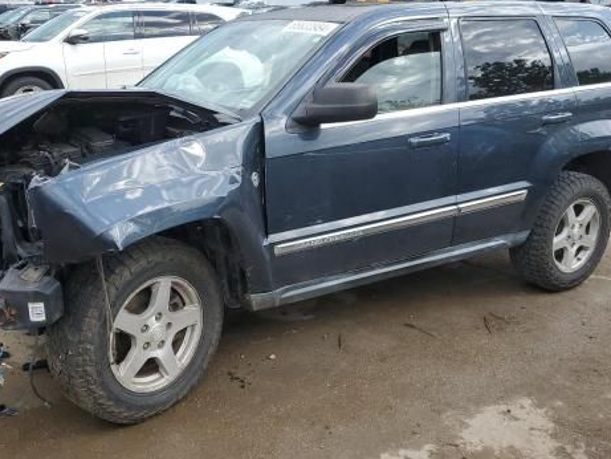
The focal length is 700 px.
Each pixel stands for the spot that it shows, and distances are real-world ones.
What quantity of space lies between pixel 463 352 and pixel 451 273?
1261 mm

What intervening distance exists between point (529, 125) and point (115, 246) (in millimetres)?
2736

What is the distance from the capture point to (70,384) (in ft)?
9.88

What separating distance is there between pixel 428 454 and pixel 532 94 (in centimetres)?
238

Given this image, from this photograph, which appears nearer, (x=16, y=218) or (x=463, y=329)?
(x=16, y=218)

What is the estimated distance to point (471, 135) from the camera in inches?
160

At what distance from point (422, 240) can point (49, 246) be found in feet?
7.01

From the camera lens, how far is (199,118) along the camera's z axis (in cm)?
358

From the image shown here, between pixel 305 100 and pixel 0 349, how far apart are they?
6.03ft

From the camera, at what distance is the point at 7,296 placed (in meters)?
2.83

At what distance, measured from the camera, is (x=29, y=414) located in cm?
334

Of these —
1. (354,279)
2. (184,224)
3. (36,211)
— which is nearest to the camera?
(36,211)

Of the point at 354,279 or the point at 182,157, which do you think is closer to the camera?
the point at 182,157

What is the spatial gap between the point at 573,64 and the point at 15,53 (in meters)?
8.02

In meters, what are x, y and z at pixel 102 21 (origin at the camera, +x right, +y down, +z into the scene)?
(-3.11, -3.18, 10.64)

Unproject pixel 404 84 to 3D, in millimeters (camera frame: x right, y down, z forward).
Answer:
(554, -810, 3902)

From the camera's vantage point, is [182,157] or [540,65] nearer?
[182,157]

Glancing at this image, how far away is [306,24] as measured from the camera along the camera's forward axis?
398cm

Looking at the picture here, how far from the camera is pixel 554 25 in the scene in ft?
15.0

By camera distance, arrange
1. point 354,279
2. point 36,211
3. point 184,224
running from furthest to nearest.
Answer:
point 354,279 > point 184,224 > point 36,211

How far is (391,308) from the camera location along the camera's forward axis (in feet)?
15.2

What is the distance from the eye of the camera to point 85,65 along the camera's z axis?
10277 millimetres

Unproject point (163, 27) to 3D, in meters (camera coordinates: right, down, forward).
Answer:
(-2.27, -3.24, 11.12)
